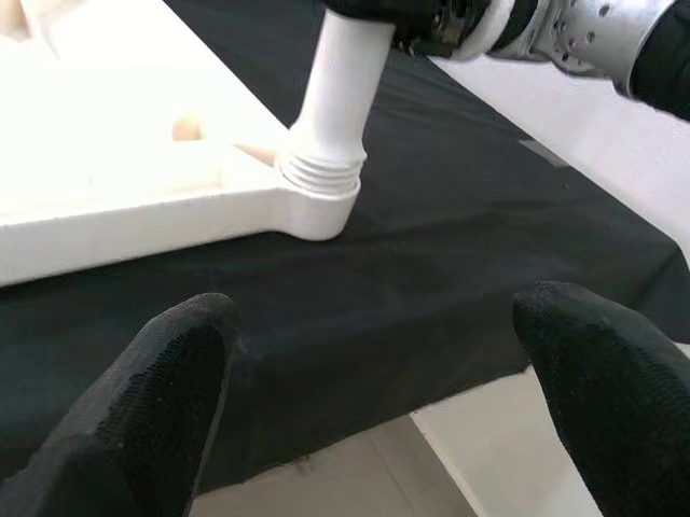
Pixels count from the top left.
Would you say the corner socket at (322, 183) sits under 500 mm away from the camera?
Yes.

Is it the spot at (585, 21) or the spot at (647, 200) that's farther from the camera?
The spot at (647, 200).

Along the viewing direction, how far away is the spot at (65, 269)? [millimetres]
237 mm.

